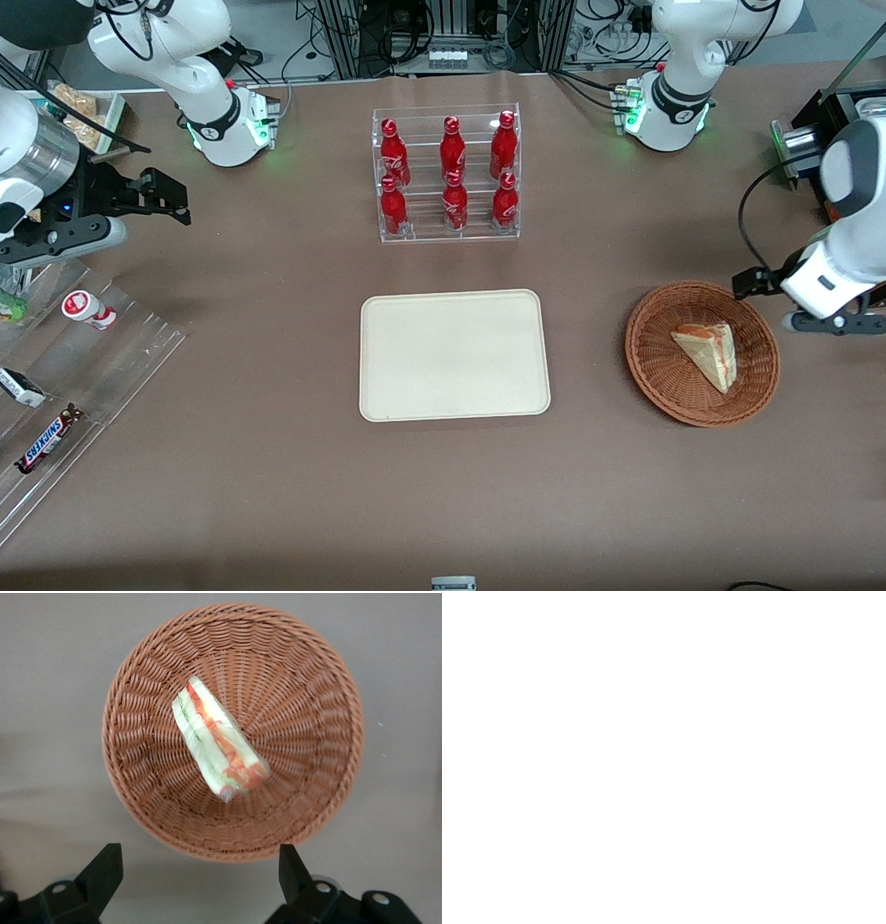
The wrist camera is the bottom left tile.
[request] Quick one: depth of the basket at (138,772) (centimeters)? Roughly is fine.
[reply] 33 centimeters
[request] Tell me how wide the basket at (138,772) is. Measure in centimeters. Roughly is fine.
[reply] 29 centimeters
